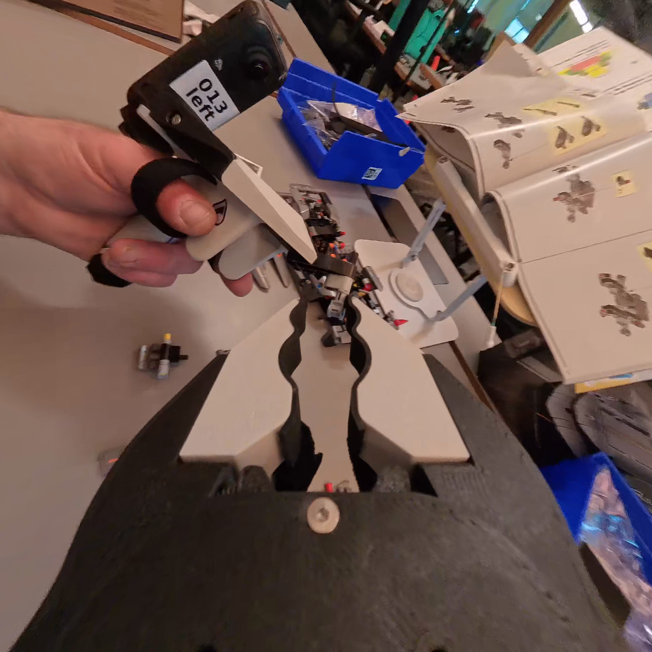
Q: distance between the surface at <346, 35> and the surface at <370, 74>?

35.0 centimetres

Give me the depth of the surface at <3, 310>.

22.2 centimetres

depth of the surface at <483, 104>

38.2 centimetres

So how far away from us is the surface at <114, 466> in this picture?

6.1 centimetres

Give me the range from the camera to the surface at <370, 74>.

230.6 centimetres

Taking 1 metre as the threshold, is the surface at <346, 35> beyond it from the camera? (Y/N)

Y

